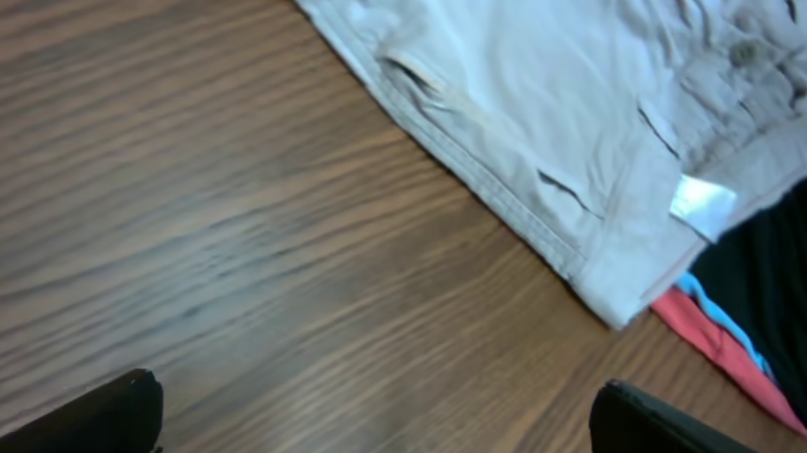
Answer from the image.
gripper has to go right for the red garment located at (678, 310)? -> yes
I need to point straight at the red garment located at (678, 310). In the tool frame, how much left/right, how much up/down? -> Shift 7.3 in to the right and 3.7 in down.
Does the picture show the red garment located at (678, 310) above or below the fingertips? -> The red garment located at (678, 310) appears above the fingertips in the picture.
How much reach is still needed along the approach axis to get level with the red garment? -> I'd say 6.5 in.
